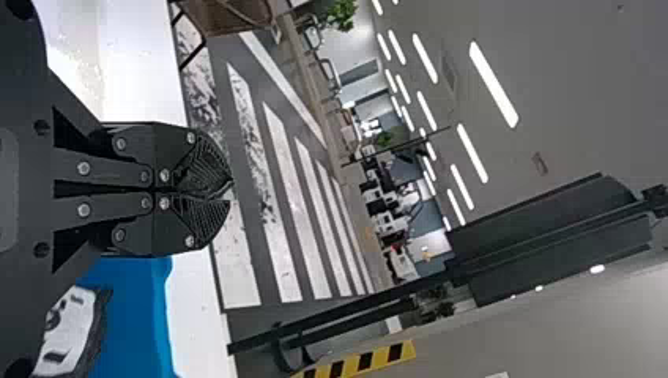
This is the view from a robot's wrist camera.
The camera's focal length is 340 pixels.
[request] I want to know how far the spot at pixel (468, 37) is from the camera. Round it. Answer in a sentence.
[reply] Along the camera's viewing axis, the spot at pixel (468, 37) is 4.63 m out.
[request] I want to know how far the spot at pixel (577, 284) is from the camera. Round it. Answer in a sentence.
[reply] Along the camera's viewing axis, the spot at pixel (577, 284) is 2.01 m out.
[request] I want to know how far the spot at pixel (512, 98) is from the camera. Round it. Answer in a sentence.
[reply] Along the camera's viewing axis, the spot at pixel (512, 98) is 4.07 m out.
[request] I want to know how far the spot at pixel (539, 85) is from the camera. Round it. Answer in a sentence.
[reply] Along the camera's viewing axis, the spot at pixel (539, 85) is 3.37 m out.
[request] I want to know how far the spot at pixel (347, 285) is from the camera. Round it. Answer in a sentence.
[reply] Along the camera's viewing axis, the spot at pixel (347, 285) is 4.46 m out.
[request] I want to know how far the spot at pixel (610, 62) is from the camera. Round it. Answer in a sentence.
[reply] Along the camera's viewing axis, the spot at pixel (610, 62) is 2.36 m out.
